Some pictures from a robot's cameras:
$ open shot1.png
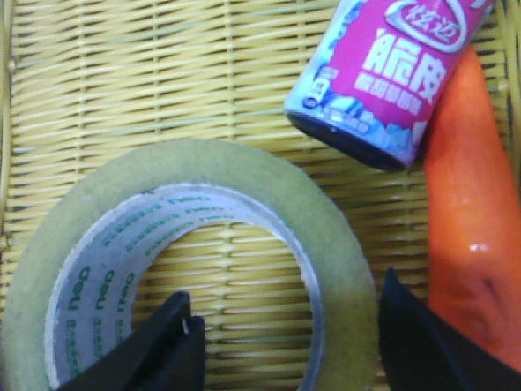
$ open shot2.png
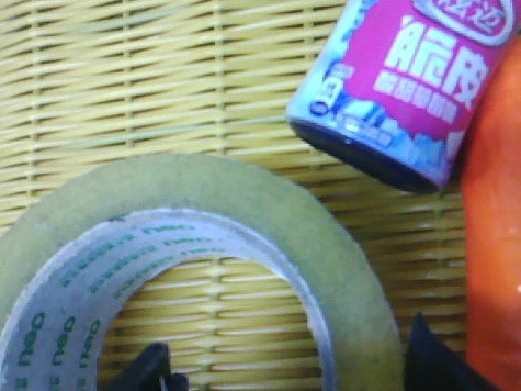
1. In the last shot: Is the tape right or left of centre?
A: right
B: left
B: left
